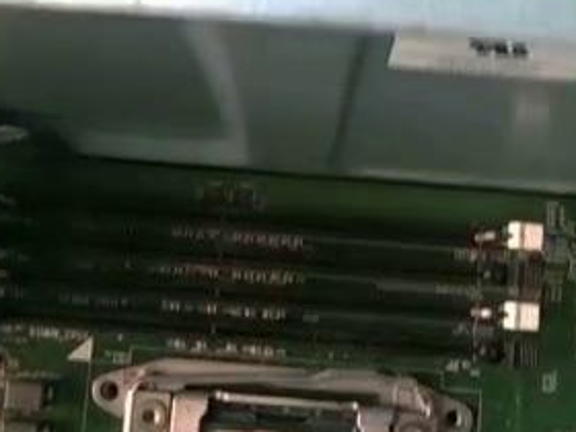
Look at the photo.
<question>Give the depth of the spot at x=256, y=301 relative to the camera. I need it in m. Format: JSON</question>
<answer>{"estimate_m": 0.224}</answer>
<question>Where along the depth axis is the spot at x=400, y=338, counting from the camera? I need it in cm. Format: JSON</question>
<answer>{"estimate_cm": 22.2}</answer>
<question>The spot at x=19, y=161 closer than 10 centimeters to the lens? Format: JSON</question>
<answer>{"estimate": false}</answer>
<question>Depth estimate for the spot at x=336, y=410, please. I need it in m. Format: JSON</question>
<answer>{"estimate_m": 0.219}</answer>
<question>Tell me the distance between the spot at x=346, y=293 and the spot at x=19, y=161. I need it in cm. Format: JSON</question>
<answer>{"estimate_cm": 9.8}</answer>
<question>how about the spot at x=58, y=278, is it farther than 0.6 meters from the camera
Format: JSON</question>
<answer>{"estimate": false}</answer>
